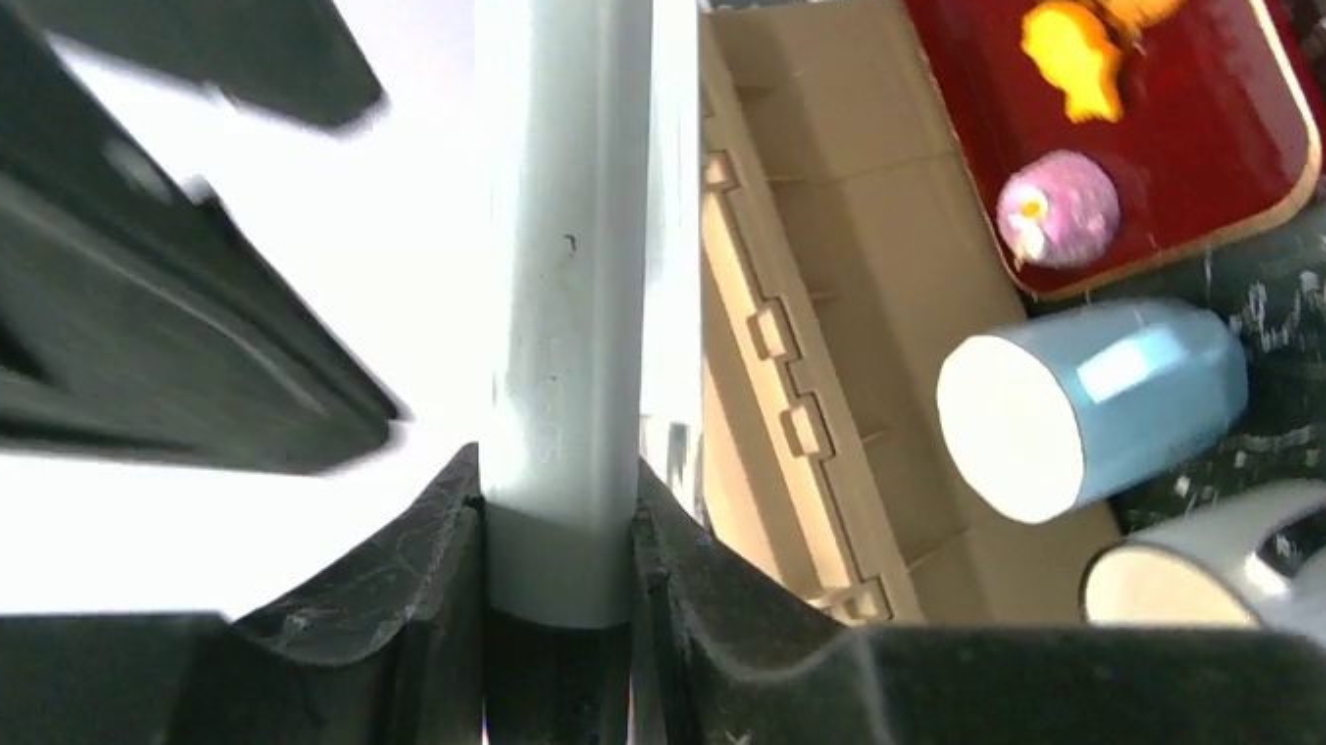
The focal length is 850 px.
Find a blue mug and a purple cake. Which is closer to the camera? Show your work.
Blue mug: pixel (1095, 393), depth: about 33.1 cm
Purple cake: pixel (1054, 210), depth: about 41.4 cm
Compare the depths: 33.1 < 41.4
Closer to the camera: blue mug
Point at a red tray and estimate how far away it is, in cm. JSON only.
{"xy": [1217, 151], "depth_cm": 35.7}
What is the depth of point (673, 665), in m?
0.073
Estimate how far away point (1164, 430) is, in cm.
34.8
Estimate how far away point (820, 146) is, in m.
0.461
